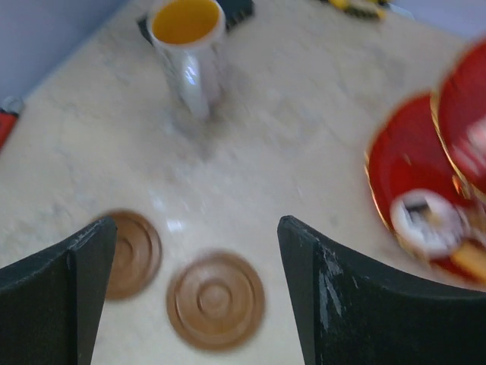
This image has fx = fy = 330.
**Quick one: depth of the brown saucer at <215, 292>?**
around 376 millimeters

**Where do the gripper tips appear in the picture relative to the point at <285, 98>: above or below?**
below

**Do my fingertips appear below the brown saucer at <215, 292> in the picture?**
no

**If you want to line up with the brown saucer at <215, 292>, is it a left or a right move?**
right

